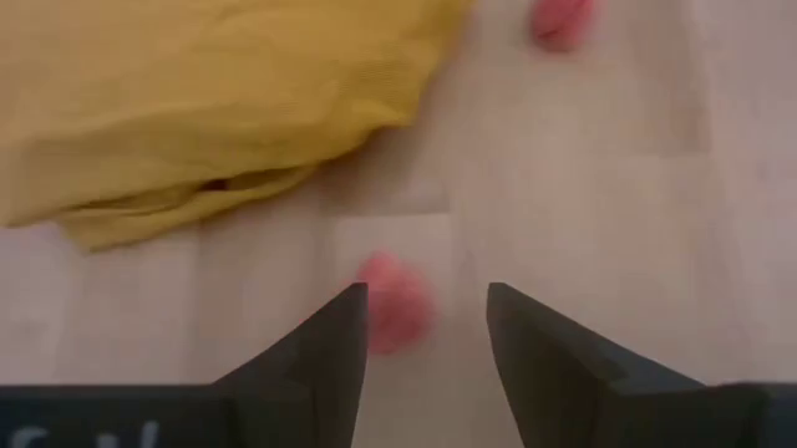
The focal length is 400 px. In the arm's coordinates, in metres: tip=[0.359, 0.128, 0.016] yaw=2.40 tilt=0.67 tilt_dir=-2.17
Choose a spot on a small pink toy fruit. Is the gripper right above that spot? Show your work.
Small pink toy fruit: pixel (395, 299)
Going straight down, the gripper lands at: (435, 307)
Gap right in the picture: about -0.012 m
Gap up in the picture: about 0.001 m
Picture right, in the arm's axes = (cos(yaw), sin(yaw)) = (cos(2.40), sin(2.40)) = (-0.737, 0.675)
Picture up, in the arm's axes = (-sin(yaw), cos(yaw)) = (-0.675, -0.737)
Move = gap right * picture right + gap up * picture up = -0.012 * (-0.737, 0.675) + 0.001 * (-0.675, -0.737) = (0.008, -0.009) m
New position = tip + move = (0.359, 0.128) + (0.008, -0.009) = (0.367, 0.119) m
Length of the move = sqrt(0.008^2 + (-0.009)^2) = 0.012 m
Lined up (within 0.02 m)? 0.012 < 0.02, so yes
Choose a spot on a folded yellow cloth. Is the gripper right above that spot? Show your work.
Folded yellow cloth: pixel (199, 87)
Going straight down, the gripper lands at: (435, 307)
Gap right in the picture: about -0.070 m
Gap up in the picture: about 0.063 m
Picture right, in the arm's axes = (cos(yaw), sin(yaw)) = (cos(2.40), sin(2.40)) = (-0.737, 0.675)
Picture up, in the arm's axes = (-sin(yaw), cos(yaw)) = (-0.675, -0.737)
Move = gap right * picture right + gap up * picture up = -0.070 * (-0.737, 0.675) + 0.063 * (-0.675, -0.737) = (0.009, -0.094) m
New position = tip + move = (0.359, 0.128) + (0.009, -0.094) = (0.368, 0.034) m
Length of the move = sqrt(0.009^2 + (-0.094)^2) = 0.094 m
Lined up (within 0.02 m)? 0.094 >= 0.02, so no
